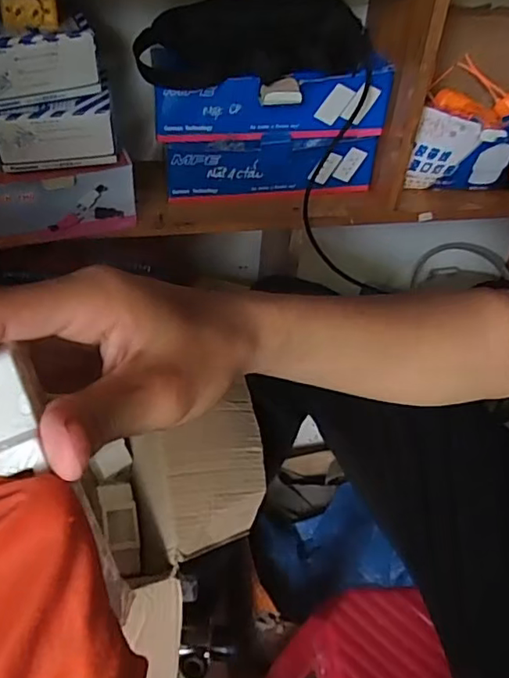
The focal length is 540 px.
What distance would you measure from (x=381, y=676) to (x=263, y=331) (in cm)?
44.1

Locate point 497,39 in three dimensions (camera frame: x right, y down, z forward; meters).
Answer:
(0.356, -0.449, 0.817)

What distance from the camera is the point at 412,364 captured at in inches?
13.09

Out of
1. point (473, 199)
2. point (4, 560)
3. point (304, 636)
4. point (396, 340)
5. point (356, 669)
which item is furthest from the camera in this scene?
point (473, 199)

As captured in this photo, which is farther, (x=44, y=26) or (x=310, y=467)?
(x=310, y=467)

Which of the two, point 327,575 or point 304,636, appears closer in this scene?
point 304,636

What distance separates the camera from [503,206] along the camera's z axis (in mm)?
798

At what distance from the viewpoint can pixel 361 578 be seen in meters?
0.96

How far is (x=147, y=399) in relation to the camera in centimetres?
19.4

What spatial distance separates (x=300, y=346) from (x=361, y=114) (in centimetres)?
53.0

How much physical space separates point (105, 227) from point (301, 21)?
1.147ft

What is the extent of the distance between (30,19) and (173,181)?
0.841 feet

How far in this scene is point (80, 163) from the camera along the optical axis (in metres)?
0.63

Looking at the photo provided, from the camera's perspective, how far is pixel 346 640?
565 millimetres

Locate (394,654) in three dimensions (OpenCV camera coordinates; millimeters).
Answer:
(126, 292, 566)

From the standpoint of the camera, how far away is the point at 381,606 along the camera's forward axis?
59.6cm

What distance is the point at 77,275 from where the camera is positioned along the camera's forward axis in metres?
0.18

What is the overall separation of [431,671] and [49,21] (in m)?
0.77

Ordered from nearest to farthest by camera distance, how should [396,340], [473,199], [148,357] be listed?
[148,357]
[396,340]
[473,199]

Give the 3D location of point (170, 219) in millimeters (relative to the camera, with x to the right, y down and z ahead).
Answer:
(-113, -161, 695)

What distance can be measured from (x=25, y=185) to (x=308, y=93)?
0.36 metres

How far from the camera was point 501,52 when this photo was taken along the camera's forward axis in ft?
2.73

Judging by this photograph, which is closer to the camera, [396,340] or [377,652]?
[396,340]
